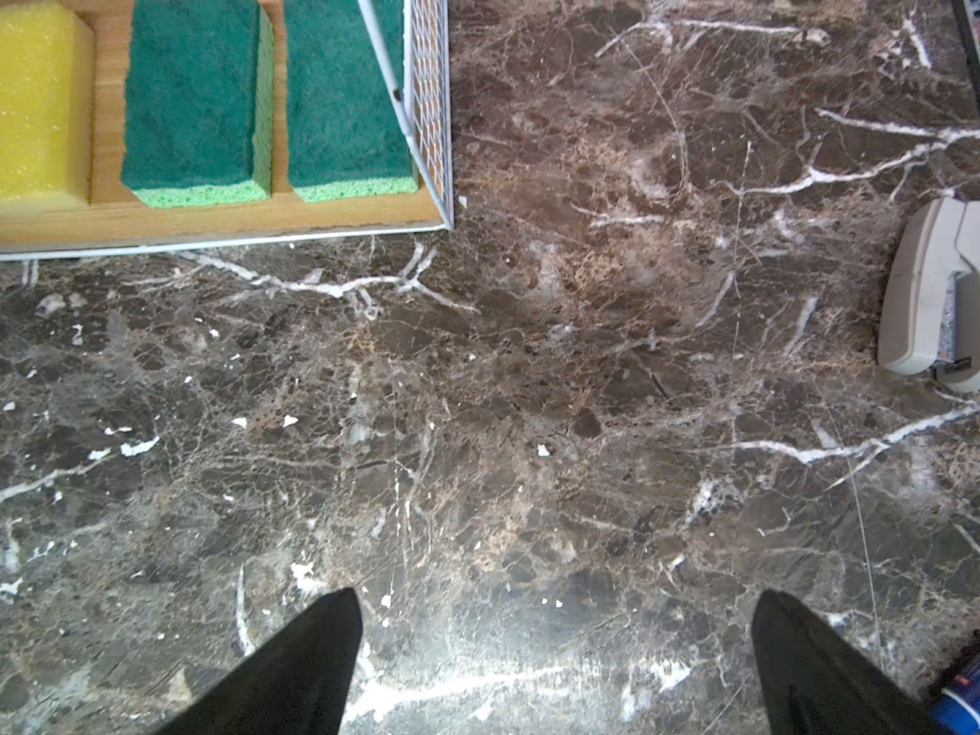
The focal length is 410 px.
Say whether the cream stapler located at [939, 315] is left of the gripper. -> No.
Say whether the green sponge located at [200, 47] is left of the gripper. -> Yes.
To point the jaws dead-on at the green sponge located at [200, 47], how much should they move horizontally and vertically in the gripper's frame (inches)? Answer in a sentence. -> The in-plane displacement from the gripper axis to the green sponge located at [200, 47] amounts to 8.4in left and 5.6in up.
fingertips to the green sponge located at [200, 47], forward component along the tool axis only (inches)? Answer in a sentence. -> The remaining forward travel before the fingers are even with the green sponge located at [200, 47] is 9.4in.
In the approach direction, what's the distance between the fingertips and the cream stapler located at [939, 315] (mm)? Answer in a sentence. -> Depth-wise, along the approach, the cream stapler located at [939, 315] lies in front of the fingers by 164mm.
